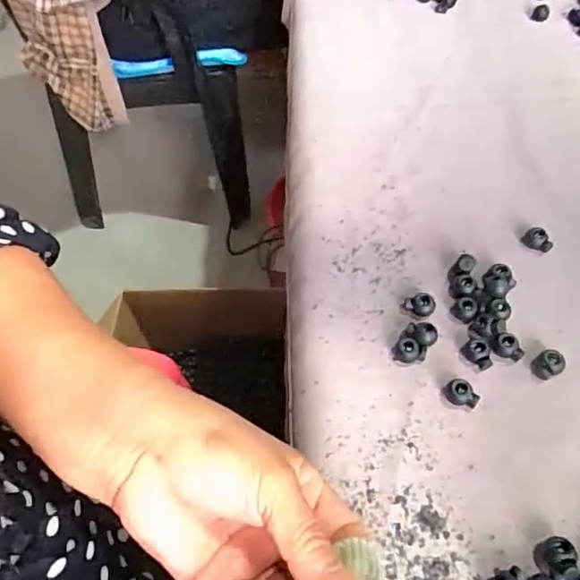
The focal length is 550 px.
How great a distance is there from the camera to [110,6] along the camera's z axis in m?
0.82

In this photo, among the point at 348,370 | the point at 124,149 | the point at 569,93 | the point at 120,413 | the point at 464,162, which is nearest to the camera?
the point at 120,413

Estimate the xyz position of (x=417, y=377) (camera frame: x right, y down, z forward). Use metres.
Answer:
(0.079, 0.054, 0.344)

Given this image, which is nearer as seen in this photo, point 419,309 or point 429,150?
point 419,309

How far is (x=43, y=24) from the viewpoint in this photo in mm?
815

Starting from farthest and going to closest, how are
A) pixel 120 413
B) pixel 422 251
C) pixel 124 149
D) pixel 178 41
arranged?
1. pixel 124 149
2. pixel 178 41
3. pixel 422 251
4. pixel 120 413

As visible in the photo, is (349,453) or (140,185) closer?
(349,453)

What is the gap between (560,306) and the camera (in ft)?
1.24

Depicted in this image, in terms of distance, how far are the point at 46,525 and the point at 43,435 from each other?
5.1cm

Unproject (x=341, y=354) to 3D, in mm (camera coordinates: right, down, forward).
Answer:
(33, 41, 353)

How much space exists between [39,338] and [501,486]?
25.8 centimetres

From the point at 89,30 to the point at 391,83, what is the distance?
1.823ft

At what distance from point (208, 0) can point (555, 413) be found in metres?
0.84

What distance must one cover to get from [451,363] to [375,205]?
0.14 meters

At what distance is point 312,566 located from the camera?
0.708 feet

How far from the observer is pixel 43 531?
26.5 centimetres

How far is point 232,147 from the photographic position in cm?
102.6

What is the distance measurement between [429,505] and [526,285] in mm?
169

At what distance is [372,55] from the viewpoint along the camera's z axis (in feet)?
1.78

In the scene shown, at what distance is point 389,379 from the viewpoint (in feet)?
1.13

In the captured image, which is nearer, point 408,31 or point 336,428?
point 336,428

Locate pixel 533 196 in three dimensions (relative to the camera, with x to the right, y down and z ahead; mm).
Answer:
(192, -74, 436)

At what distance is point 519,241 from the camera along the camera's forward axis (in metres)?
0.41
